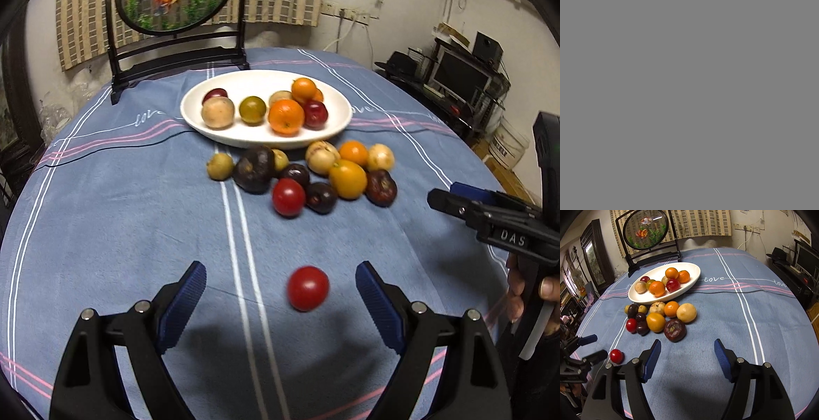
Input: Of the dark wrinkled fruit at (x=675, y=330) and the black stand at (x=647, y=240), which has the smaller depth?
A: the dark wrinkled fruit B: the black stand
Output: A
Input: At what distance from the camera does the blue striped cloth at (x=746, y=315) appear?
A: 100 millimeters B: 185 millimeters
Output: B
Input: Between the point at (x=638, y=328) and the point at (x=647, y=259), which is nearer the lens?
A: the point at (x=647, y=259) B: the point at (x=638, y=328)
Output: B
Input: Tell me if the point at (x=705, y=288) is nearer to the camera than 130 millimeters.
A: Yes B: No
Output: B
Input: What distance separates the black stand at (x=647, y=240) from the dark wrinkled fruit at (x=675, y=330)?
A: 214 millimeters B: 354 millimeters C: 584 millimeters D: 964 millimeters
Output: C
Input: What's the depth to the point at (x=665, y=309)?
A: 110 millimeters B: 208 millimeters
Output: B
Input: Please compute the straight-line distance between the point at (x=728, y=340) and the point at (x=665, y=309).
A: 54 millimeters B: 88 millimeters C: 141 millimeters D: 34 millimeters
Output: C
